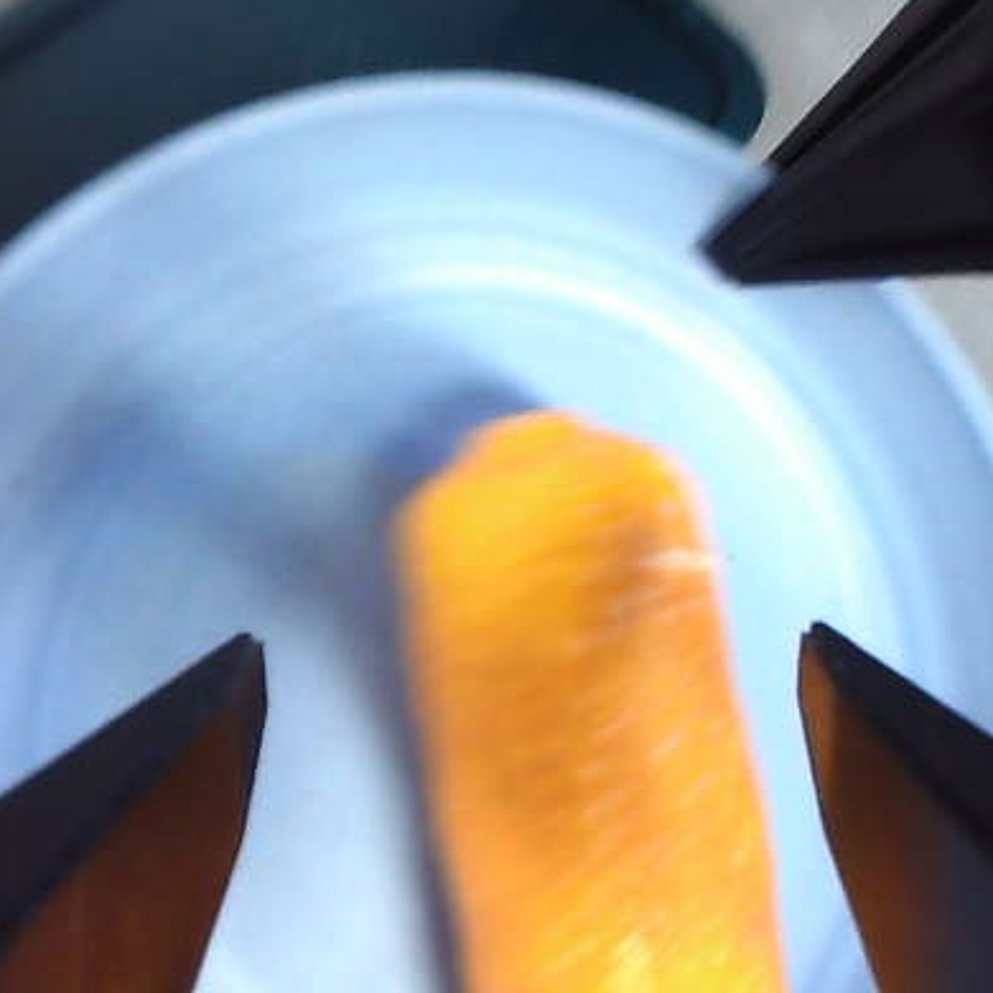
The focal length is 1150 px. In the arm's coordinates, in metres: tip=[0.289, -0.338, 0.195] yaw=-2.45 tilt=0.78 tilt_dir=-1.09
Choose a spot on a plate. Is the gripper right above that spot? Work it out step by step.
Plate: at (146, 446)
Going straight down, the gripper lands at: (448, 740)
Error right in the image: about -0.055 m
Error up in the image: about 0.052 m
Image right, in the arm's axes = (cos(yaw), sin(yaw)) = (cos(-2.45), sin(-2.45)) = (-0.770, -0.638)
Image up, in the arm's axes = (-sin(yaw), cos(yaw)) = (0.638, -0.770)
Move = error right * image right + error up * image up = -0.055 * (-0.770, -0.638) + 0.052 * (0.638, -0.770) = (0.076, -0.005) m
New position = tip + move = (0.289, -0.338) + (0.076, -0.005) = (0.365, -0.343) m
Length of the move = sqrt(0.076^2 + (-0.005)^2) = 0.076 m
Lined up (within 0.02 m)? 0.076 >= 0.02, so no
